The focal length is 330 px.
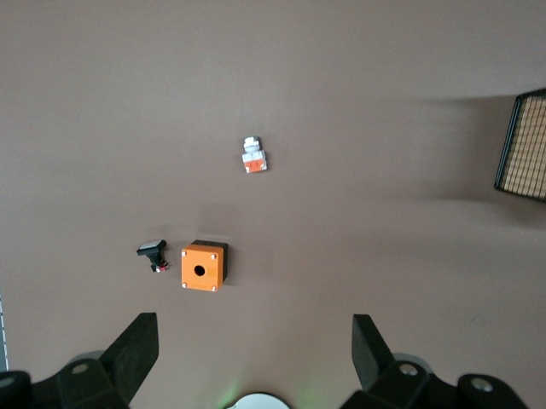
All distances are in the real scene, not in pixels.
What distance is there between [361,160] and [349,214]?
0.331 feet

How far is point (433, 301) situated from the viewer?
2.045ft

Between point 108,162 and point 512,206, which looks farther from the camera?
point 108,162

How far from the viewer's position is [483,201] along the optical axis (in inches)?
22.61

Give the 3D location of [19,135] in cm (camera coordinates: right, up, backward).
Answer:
(-53.7, 15.1, -68.6)

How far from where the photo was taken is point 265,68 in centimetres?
58.4

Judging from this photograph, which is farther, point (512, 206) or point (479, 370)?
point (479, 370)

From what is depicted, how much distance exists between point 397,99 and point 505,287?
39.4cm

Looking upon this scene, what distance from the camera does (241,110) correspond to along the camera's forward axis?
1.989ft

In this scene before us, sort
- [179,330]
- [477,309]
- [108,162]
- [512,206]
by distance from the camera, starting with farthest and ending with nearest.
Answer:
[179,330] > [108,162] > [477,309] > [512,206]

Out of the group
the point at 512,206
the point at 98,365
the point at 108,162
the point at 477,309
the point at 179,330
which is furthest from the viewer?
the point at 179,330

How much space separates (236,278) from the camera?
0.677 metres

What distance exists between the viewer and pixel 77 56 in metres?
0.633

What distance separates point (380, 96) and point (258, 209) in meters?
0.297

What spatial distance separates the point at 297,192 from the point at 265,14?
1.030ft

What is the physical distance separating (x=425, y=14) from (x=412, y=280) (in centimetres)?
46.1

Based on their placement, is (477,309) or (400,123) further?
(477,309)

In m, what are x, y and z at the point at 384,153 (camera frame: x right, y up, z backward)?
(0.192, 0.096, -0.584)

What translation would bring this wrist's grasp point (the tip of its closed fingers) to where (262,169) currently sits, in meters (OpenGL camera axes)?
(-0.014, 0.133, -0.433)

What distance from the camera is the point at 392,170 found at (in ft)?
1.928

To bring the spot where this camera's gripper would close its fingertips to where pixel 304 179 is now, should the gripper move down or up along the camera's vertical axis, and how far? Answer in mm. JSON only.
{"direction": "up", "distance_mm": 116}

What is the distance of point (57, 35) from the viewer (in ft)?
2.067

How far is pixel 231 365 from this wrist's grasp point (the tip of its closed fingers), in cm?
63.2

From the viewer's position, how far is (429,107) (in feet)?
1.829

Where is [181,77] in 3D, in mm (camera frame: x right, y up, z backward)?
(-175, 243, -610)

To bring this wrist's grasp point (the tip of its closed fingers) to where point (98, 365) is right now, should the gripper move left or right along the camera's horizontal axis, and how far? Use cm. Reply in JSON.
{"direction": "left", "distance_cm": 4.8}

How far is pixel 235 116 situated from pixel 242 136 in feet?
0.130
